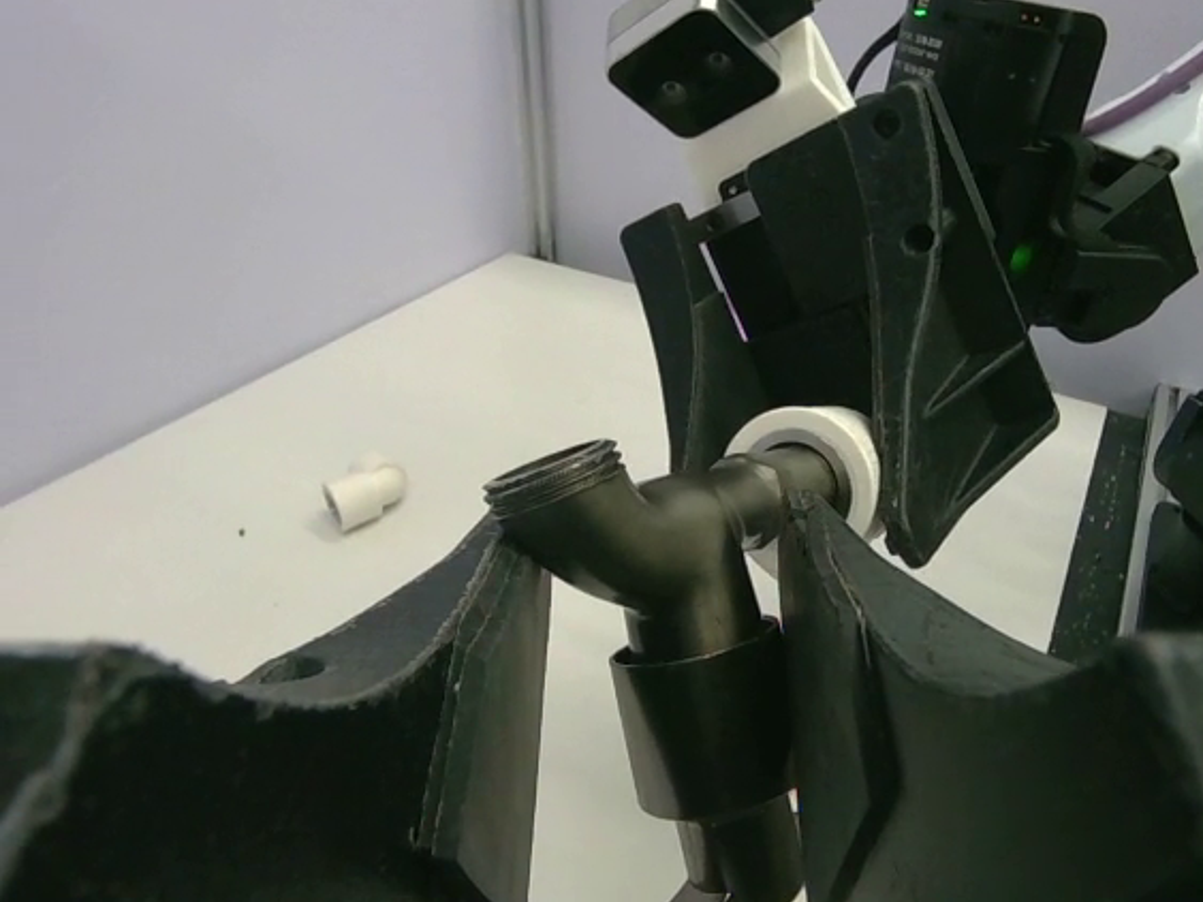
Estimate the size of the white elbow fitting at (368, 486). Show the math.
True span ≈ 5.7 cm
Opposite edges: (332, 513), (398, 466)
Span in the image = sqrt((398 - 332)^2 + (513 - 466)^2) = 81 px
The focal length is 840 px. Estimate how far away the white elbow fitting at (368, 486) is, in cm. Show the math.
Depth = focal length * true span / span in the image = 840 * 5.7 / 81 = 59.1 cm
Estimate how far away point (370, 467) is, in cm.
60.6
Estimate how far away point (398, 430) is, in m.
0.705
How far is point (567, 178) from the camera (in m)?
1.026
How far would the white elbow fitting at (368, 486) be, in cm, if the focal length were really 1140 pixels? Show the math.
Depth = focal length * true span / span in the image = 1140 * 5.7 / 81 = 80.2 cm
